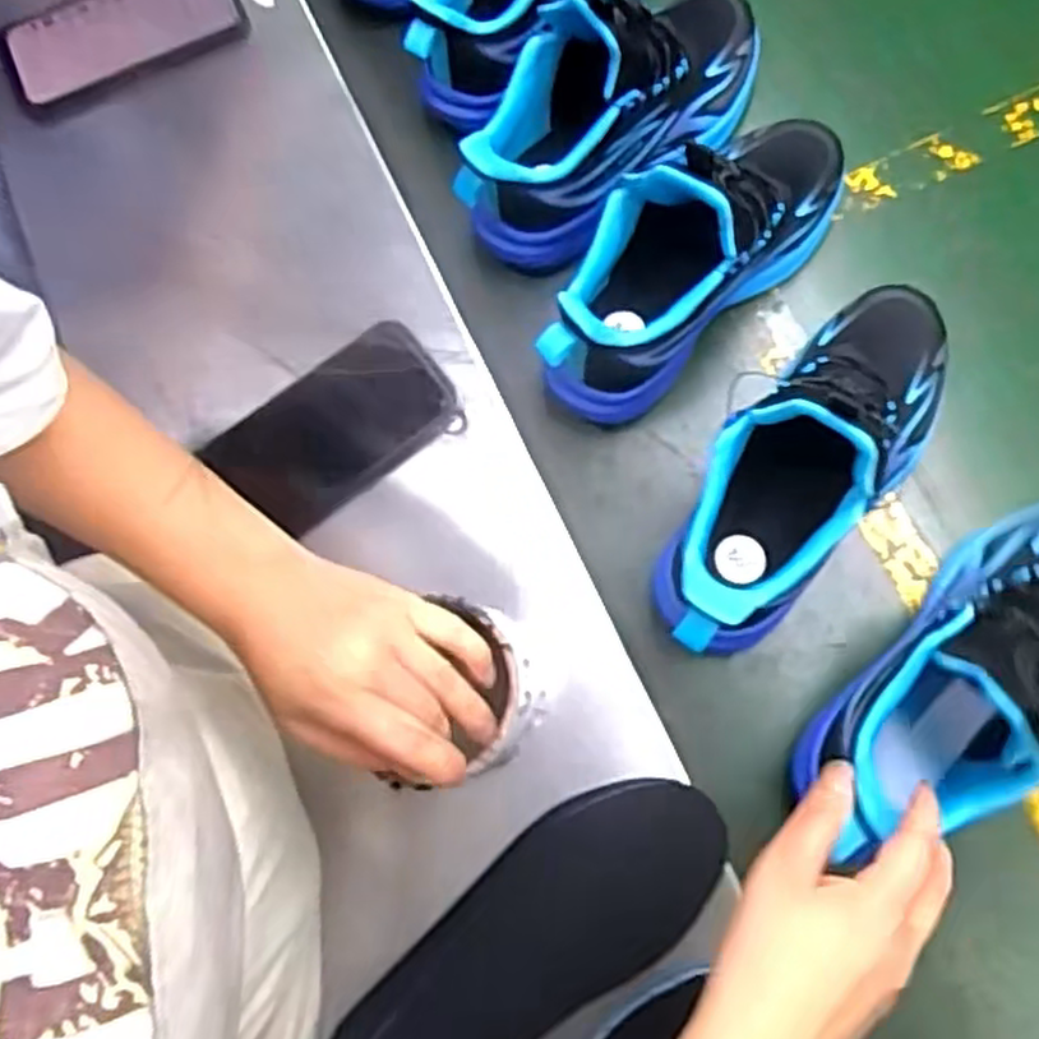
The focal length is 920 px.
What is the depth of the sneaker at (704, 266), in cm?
56.2
